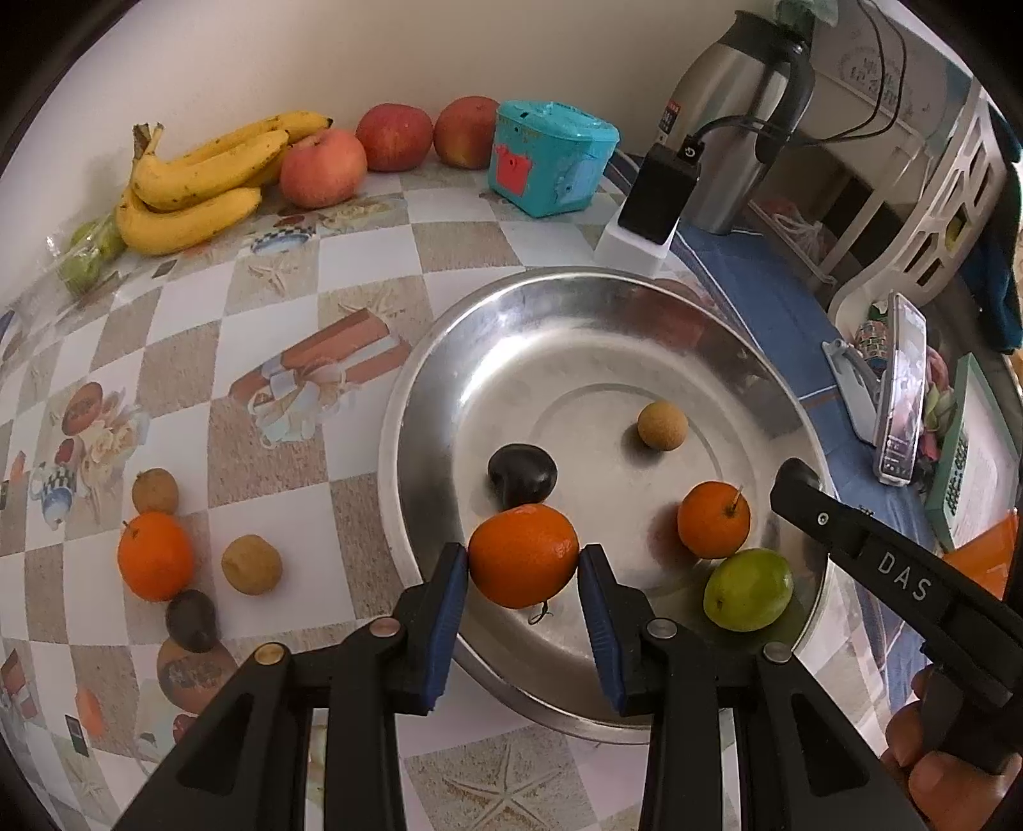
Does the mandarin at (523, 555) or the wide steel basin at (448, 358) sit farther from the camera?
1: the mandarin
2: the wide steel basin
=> 2
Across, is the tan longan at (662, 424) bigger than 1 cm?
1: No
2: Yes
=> 2
